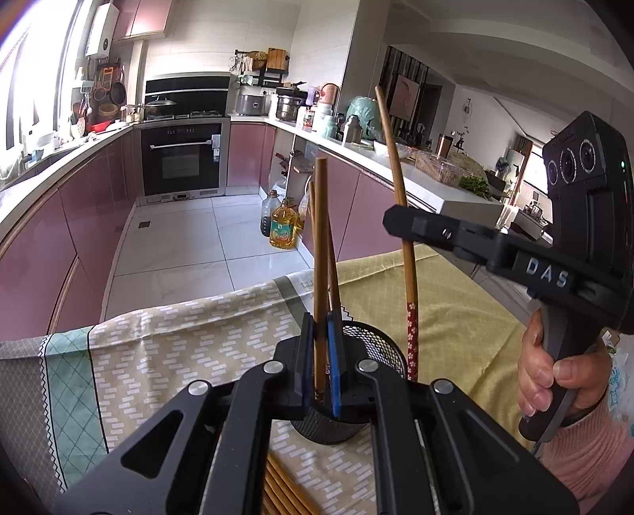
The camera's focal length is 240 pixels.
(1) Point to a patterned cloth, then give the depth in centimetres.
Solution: (178, 349), 22.7 cm
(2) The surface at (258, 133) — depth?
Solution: 201.2 cm
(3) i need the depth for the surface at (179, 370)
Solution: 21.0 cm
